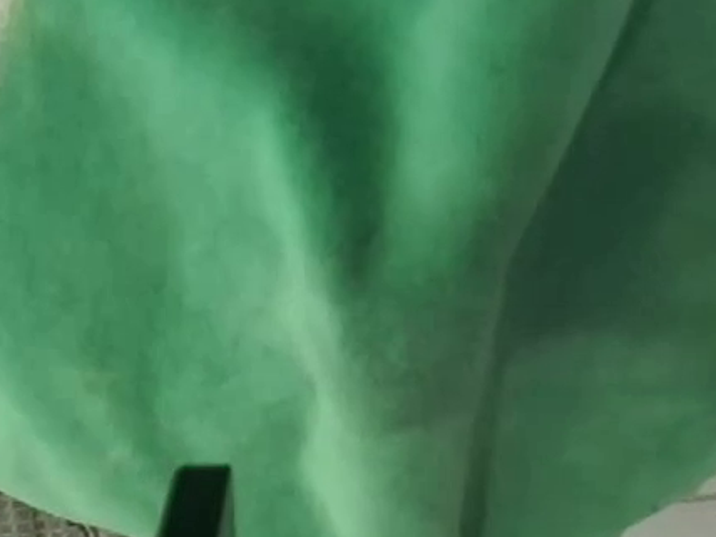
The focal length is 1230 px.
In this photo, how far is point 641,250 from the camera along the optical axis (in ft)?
0.705

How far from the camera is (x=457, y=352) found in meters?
0.201

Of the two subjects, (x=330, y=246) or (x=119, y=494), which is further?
(x=119, y=494)

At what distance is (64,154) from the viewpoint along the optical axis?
21.5 centimetres

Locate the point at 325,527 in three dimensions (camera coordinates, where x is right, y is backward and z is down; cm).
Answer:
(-0.6, -22.0, 4.7)

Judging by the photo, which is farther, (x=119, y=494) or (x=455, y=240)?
(x=119, y=494)

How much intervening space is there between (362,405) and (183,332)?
0.124ft

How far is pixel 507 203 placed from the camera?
196 millimetres

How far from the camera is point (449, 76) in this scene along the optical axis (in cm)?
19.3

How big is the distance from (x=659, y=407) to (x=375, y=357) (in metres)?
0.059

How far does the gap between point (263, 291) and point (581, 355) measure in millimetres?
58

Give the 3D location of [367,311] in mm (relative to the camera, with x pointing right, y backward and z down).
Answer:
(1, -198, 7)

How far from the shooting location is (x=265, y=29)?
19.9cm

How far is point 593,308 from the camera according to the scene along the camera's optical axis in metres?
0.217

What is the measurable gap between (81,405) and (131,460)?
0.014 meters

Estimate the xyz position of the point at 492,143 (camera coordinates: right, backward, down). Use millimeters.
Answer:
(21, -192, -19)

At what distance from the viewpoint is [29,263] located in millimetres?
221

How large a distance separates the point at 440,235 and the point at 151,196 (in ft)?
0.171

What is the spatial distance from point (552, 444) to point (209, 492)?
0.097m

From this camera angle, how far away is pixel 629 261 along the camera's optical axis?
0.706 ft
